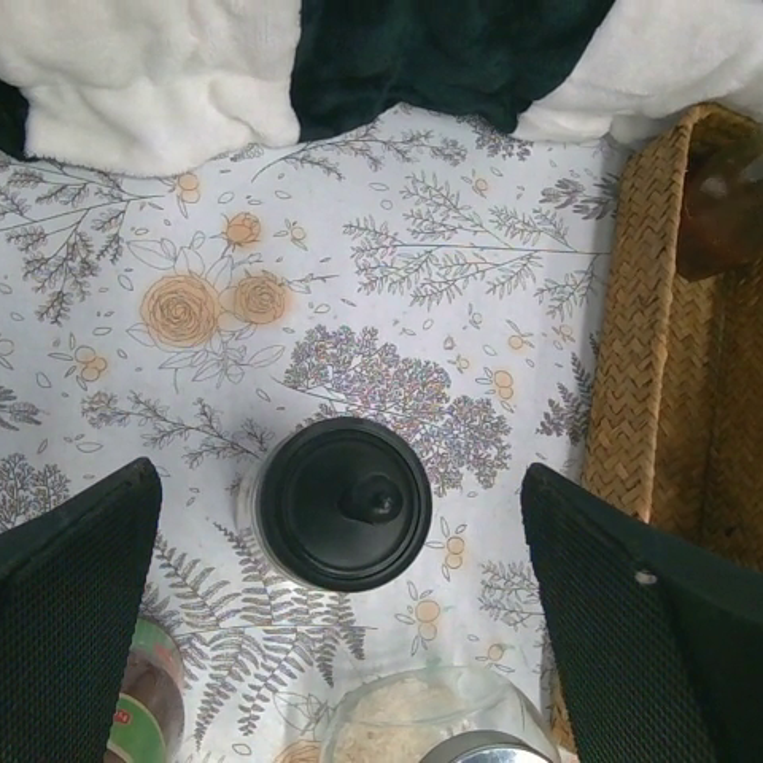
To fit around the black-lidded jar seen at [333, 496], the fingers should spread 6.4 cm.
The 3D distance between the black-lidded jar seen at [333, 496] and the wicker tray seen at [689, 464] comes to 25.9 cm.
